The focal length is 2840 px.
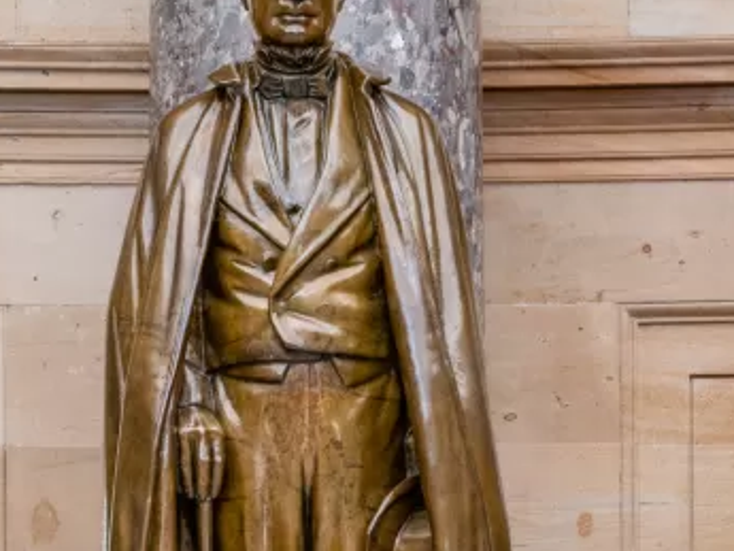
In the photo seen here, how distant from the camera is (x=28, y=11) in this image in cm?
861

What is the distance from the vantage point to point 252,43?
23.8ft

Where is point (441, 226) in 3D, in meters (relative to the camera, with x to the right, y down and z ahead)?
(0.14, -0.09, 5.24)

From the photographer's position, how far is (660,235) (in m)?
8.61

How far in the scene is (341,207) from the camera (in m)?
5.19

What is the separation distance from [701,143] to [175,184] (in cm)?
368

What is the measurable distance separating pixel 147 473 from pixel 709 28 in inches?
155

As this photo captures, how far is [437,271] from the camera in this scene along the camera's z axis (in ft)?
17.1

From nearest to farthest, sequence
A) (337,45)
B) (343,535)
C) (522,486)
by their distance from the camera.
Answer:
(343,535) < (337,45) < (522,486)

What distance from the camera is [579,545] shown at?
8.50m

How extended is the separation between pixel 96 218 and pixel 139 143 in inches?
10.2

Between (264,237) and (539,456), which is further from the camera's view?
(539,456)

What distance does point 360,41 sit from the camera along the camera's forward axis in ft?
23.4

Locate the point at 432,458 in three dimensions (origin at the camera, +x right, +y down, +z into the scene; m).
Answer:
(0.12, 0.33, 5.08)

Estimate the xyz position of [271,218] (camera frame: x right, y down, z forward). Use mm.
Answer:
(-176, -105, 5214)

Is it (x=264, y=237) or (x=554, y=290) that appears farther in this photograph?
(x=554, y=290)

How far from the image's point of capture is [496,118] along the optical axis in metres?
8.63

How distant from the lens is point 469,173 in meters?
7.36

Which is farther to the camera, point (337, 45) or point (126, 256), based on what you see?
point (337, 45)

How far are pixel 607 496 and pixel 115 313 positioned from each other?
11.7 ft

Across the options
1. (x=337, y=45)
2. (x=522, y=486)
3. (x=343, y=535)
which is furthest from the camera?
(x=522, y=486)

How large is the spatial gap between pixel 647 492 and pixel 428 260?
3487 millimetres

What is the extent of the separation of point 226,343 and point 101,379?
3299 mm
